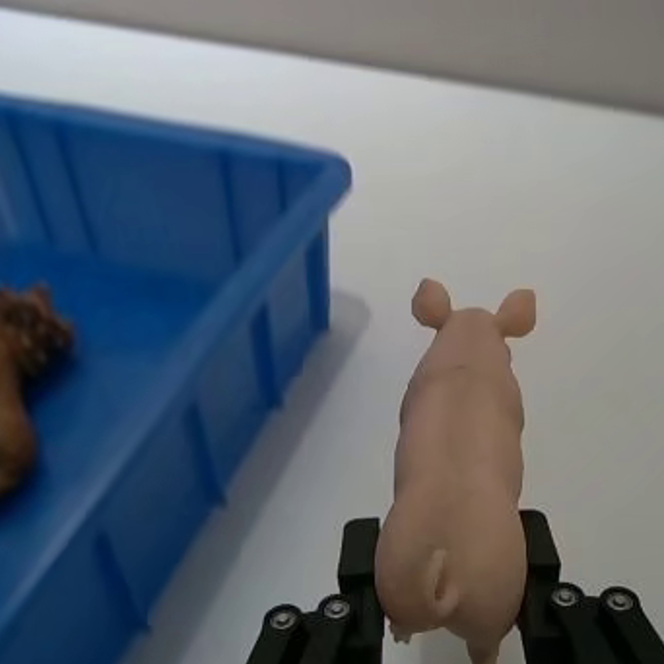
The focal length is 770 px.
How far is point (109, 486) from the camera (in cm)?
17.7
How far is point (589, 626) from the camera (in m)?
0.142
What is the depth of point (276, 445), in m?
0.277
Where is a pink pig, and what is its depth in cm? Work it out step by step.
Pixel: (451, 554)
Edge pixels: (395, 479), (519, 491)
Apparent span = √((519 - 395)² + (491 - 479)²) = 125 px
Real span ≈ 2.6 cm
Distance from the camera = focal length × real span / apparent span = 770 × 2.6 / 125 = 16.0 cm
